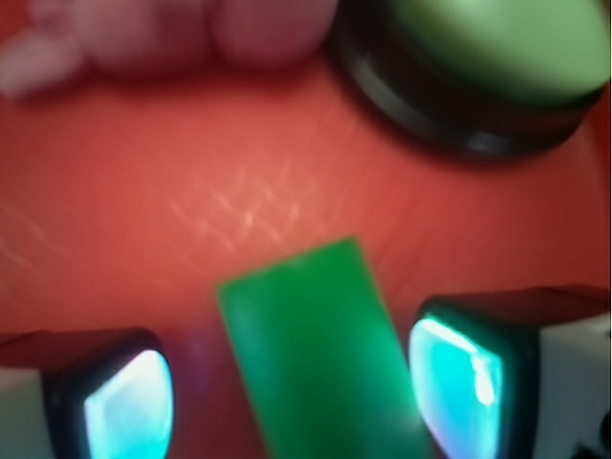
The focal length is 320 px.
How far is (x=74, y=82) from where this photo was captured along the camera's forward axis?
0.084 m

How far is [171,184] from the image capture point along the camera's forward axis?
8.4 cm

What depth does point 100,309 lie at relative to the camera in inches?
3.08

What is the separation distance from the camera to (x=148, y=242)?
3.20 inches

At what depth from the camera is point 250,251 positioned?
83mm

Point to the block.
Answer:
(316, 353)

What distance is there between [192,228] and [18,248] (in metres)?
0.047

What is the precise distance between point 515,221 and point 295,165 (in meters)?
0.067

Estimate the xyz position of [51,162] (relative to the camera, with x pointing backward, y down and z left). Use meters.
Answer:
(-0.082, -0.020, 0.065)

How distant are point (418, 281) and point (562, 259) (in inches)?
1.91

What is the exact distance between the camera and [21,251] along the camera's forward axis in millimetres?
78

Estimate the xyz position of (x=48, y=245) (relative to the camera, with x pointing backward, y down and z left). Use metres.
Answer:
(-0.079, 0.003, 0.064)

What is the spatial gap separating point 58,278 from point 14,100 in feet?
0.177

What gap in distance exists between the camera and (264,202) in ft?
0.279

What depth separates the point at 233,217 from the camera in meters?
0.084
